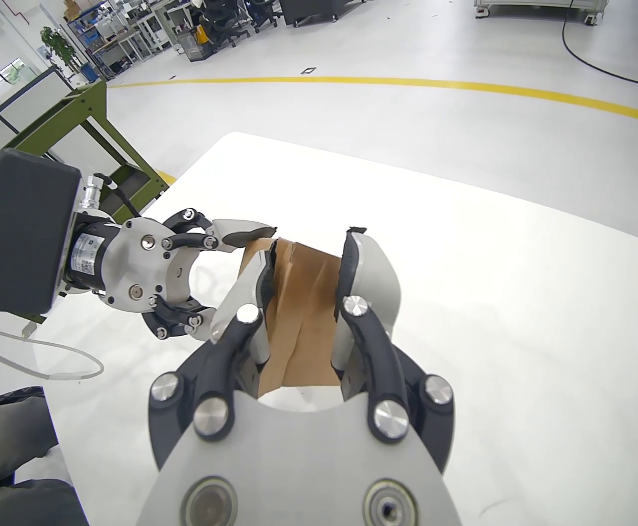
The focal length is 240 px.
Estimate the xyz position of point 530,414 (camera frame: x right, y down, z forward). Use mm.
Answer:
(190, 132, 178)

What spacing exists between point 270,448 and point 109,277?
0.605 ft

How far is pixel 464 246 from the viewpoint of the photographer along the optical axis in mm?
261

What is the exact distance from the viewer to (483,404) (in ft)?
0.63

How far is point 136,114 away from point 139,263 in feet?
12.92

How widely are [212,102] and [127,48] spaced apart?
4.13 m

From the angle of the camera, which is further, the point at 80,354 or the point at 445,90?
the point at 445,90

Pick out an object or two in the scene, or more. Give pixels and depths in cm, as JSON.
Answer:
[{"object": "carton", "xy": [304, 303], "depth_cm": 13.4}]

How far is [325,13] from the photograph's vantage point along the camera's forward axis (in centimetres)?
277.6

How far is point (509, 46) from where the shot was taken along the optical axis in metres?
1.53

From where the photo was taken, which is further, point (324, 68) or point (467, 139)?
point (324, 68)

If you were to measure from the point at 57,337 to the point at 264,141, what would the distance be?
1.711ft

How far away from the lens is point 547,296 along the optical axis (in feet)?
0.70

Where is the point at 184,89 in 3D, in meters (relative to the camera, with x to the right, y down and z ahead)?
(-1.496, -2.094, 2.939)

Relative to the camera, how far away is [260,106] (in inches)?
81.47

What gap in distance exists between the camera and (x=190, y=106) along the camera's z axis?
2.56m

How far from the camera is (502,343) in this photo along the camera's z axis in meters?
0.21
